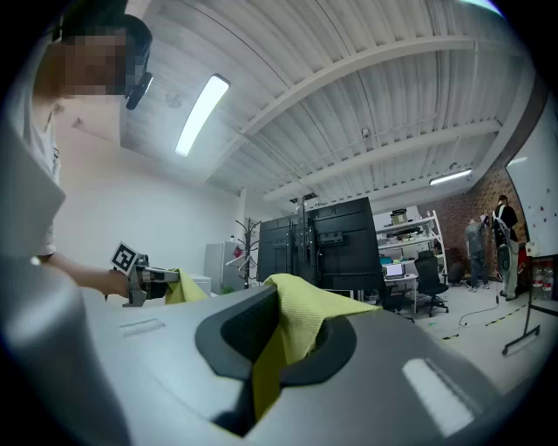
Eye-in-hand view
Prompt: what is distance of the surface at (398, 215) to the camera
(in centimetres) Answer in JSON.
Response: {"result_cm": 238.7}

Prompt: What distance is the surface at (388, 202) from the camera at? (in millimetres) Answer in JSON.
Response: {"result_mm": 2902}

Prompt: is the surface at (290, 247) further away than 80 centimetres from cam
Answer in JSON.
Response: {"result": true}

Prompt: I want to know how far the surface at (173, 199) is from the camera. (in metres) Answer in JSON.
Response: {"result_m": 1.946}

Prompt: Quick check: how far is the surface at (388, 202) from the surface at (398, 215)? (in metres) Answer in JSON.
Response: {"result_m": 0.657}

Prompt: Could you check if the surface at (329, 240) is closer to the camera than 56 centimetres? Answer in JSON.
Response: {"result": false}

